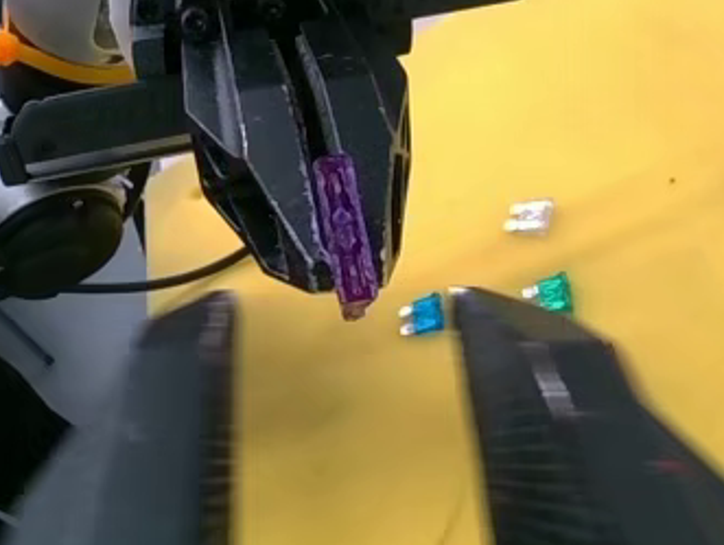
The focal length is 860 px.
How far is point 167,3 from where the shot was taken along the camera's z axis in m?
0.17

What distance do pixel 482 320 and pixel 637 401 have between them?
0.02m

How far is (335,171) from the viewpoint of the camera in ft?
0.38

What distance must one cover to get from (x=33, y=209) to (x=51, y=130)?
0.676 ft

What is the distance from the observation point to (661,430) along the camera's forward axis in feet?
0.24

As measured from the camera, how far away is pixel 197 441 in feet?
0.21

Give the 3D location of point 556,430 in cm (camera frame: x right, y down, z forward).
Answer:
(1.5, 1.3, 7.2)

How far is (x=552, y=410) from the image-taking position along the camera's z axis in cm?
7.3

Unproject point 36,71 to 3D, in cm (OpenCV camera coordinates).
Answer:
(-11.7, -7.2, 29.4)

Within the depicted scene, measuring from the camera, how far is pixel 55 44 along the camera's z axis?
0.945 ft

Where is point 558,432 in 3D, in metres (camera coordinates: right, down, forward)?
(0.016, 0.013, 0.072)

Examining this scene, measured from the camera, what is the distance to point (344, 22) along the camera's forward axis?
15.5cm

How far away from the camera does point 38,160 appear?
169mm

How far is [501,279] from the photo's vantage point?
37.6cm
